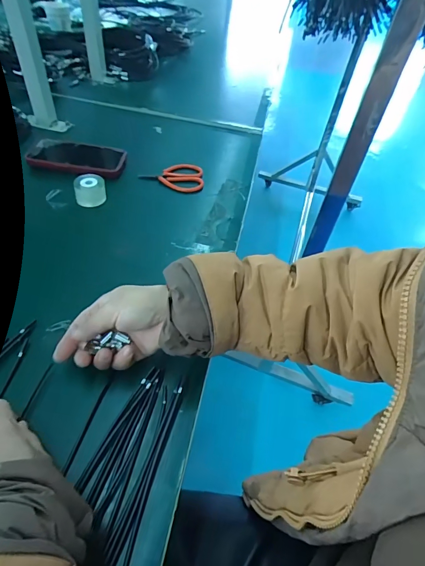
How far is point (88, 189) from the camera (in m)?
0.543
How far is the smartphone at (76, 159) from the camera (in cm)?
62.8
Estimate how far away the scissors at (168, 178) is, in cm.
63.3
